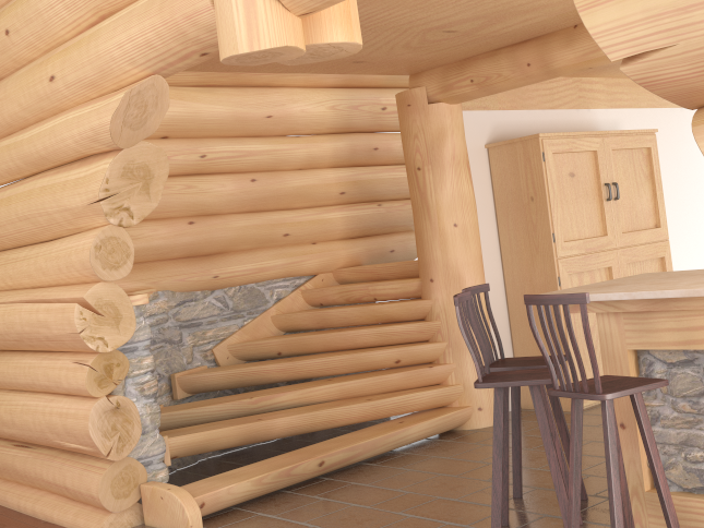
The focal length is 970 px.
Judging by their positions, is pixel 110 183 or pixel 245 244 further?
pixel 245 244

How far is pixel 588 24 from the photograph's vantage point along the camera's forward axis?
121 inches

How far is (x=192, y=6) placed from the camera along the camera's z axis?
4.76 metres

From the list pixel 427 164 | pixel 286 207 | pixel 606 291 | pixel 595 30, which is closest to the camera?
pixel 595 30

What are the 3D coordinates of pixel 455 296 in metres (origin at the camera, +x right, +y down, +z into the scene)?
(0.55, 0.17, 5.21)

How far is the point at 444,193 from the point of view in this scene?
822cm

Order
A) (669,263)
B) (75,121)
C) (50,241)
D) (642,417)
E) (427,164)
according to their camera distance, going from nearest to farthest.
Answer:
(642,417)
(75,121)
(50,241)
(427,164)
(669,263)

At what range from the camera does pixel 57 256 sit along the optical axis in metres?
6.44

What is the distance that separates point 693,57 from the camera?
9.40ft

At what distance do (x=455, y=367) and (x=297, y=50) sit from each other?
4.31 m

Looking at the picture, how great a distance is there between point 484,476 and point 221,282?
2.93 m

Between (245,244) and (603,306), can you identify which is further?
(245,244)

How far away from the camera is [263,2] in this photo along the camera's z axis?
4374mm

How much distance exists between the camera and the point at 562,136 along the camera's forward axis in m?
8.63

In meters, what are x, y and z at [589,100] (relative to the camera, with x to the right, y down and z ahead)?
(2.39, -1.65, 9.94)

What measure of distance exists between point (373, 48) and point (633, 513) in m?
3.60

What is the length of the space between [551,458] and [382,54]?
11.2ft

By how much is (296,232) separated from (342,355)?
1.33 m

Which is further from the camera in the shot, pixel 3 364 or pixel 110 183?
pixel 3 364

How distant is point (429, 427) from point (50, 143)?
3682 mm

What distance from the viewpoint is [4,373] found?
7.14 m

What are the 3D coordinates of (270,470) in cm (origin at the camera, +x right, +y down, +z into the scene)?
(-56, 141, 661)

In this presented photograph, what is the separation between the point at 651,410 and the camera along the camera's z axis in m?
5.12
